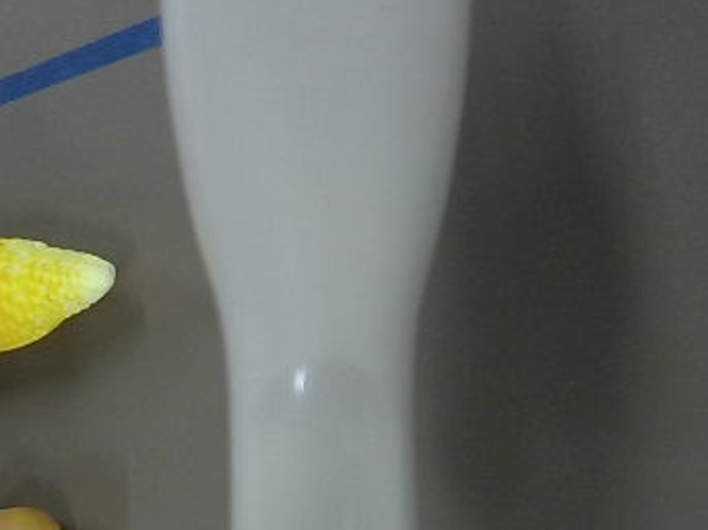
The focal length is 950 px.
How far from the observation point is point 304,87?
0.432 ft

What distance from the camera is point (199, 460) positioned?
0.339 meters

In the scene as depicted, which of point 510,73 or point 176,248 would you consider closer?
point 510,73

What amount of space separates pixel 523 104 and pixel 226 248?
16.6 centimetres

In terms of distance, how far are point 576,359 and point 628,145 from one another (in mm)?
59

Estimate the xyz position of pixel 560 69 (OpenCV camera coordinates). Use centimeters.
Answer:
(5.5, -5.3, 27.5)

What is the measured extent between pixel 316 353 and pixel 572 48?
0.570ft

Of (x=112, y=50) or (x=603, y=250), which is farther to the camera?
(x=112, y=50)

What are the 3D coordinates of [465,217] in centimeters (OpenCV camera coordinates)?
(3.2, -1.4, 28.9)

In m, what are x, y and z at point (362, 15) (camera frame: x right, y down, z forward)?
(0.001, -0.034, 0.133)

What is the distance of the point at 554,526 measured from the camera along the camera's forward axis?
0.278m

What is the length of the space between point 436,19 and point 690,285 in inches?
5.88

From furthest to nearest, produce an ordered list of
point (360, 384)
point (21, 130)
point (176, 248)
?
point (21, 130) → point (176, 248) → point (360, 384)

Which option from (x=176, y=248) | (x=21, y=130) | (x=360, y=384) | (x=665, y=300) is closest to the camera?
(x=360, y=384)

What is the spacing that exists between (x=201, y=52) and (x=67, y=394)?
0.265m

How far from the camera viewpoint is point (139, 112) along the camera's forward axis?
1.137 ft

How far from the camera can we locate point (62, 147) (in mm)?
365

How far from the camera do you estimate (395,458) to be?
12.6 centimetres

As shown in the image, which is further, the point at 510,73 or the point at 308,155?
the point at 510,73

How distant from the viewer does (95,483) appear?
364 mm

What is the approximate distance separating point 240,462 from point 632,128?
0.176 metres

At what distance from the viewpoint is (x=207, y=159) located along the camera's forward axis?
134 mm

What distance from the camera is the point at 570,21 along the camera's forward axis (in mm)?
273
